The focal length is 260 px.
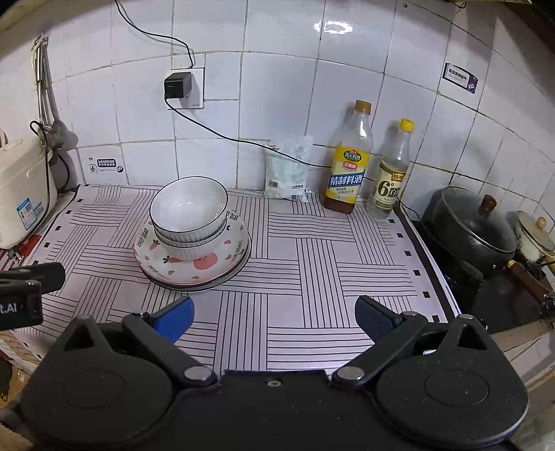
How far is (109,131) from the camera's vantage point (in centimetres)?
50.2

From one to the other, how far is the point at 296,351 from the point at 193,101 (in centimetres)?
51.3

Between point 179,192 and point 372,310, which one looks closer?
point 372,310

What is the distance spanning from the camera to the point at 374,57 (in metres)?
0.41

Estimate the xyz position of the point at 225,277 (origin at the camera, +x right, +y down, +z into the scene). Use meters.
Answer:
(-0.074, 0.058, 0.398)

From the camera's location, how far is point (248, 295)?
405mm

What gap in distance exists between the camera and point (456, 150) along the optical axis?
0.55 m

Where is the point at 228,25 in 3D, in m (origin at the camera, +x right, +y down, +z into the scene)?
(-0.088, -0.420, 0.371)

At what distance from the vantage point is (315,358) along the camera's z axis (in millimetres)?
336

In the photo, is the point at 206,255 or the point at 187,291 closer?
the point at 187,291

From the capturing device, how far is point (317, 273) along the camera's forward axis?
0.45 meters

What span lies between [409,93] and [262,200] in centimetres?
43.4

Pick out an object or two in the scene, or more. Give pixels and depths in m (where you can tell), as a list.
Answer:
- lidded black pot (468,228): 0.444 m
- white packet (287,170): 0.549 m
- yellow-labelled bottle (348,160): 0.508 m
- clear bottle (392,173)

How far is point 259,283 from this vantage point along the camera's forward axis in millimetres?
424

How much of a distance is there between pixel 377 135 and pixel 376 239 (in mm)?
246

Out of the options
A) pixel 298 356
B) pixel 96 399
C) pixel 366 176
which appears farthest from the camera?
pixel 366 176

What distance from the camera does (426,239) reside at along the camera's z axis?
23.15 inches

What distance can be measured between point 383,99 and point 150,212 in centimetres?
52.2
